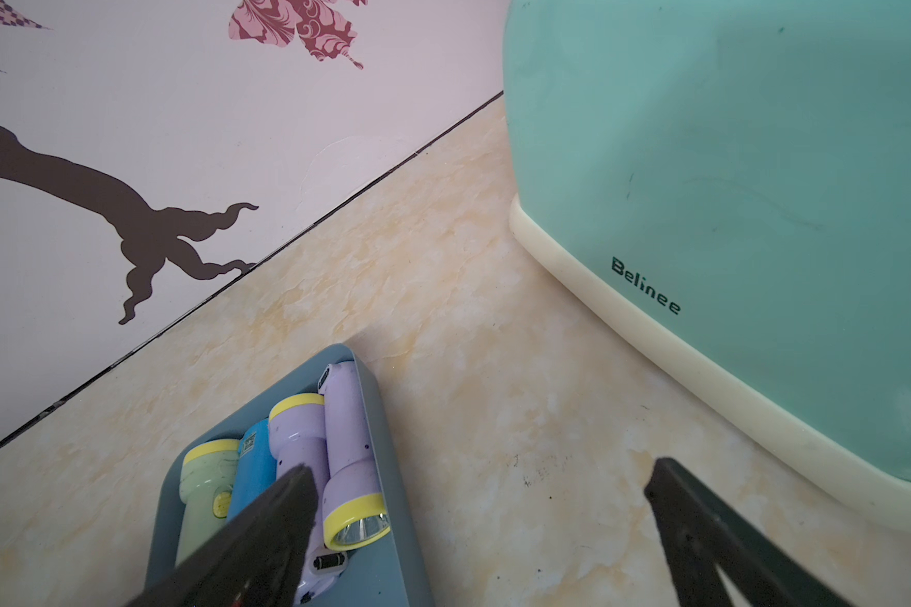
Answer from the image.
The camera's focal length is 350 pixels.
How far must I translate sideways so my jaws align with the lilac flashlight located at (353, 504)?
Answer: Left by 8.2 cm.
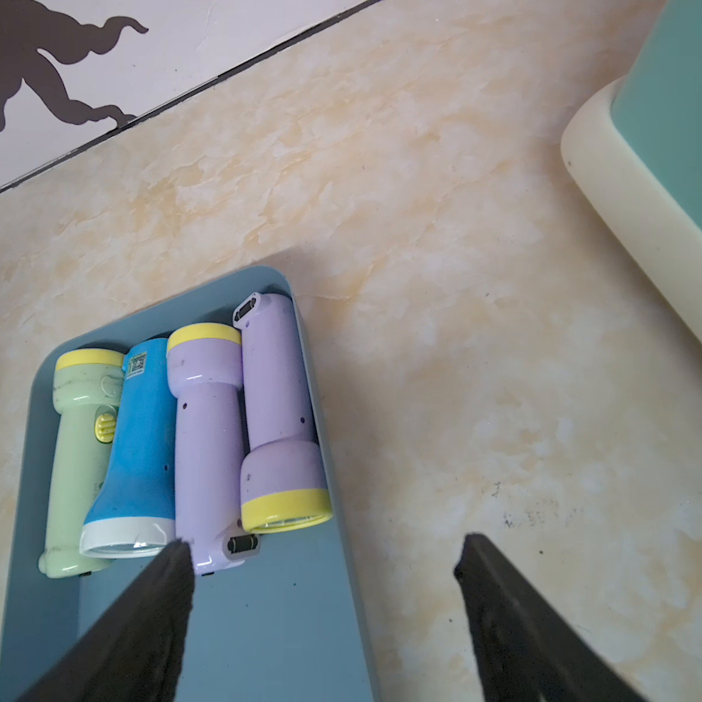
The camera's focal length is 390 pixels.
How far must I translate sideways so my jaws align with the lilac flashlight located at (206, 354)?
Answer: Left by 7.0 cm.
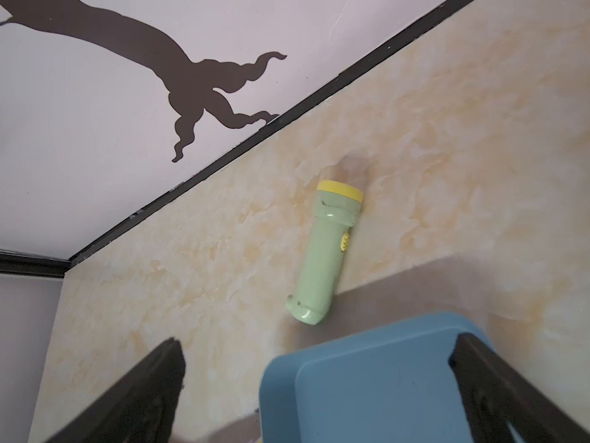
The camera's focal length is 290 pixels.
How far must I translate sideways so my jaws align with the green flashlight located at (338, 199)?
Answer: Right by 1.6 cm.
